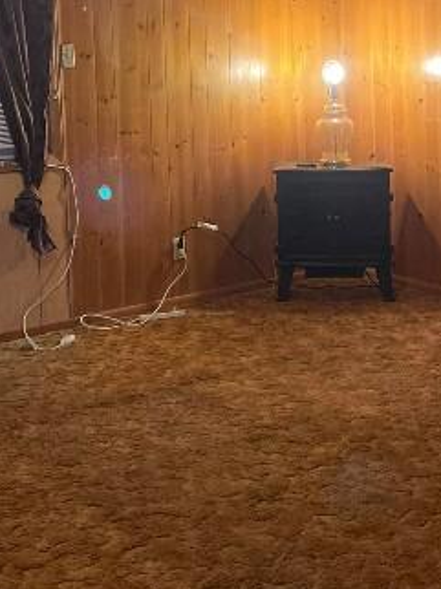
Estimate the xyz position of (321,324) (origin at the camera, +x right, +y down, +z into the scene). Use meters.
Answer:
(0.50, 0.14, 5.24)

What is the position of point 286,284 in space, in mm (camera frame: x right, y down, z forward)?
(353, -59, 5649)

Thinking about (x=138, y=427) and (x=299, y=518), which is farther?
(x=138, y=427)

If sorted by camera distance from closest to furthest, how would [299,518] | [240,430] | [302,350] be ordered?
[299,518] → [240,430] → [302,350]

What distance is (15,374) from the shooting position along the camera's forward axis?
4656mm

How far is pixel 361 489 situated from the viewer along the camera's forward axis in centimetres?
345

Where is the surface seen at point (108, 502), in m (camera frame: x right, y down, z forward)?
(-0.35, 0.64, 3.42)

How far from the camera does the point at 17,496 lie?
348cm

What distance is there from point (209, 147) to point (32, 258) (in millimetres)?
1185

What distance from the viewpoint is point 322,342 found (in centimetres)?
496

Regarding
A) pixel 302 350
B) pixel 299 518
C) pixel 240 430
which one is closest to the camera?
pixel 299 518

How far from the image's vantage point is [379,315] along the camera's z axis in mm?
5365

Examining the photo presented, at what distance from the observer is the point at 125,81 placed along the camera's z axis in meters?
5.25

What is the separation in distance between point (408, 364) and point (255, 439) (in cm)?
105

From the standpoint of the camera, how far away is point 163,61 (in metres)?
5.37

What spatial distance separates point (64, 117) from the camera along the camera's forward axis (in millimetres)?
5091

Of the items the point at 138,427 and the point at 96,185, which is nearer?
the point at 138,427

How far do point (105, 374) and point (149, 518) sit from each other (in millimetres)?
1389

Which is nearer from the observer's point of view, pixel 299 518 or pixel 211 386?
pixel 299 518

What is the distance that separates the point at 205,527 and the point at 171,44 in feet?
9.62

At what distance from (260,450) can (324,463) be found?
24 centimetres

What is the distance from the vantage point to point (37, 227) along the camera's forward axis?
5021mm

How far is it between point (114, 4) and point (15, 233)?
1246mm
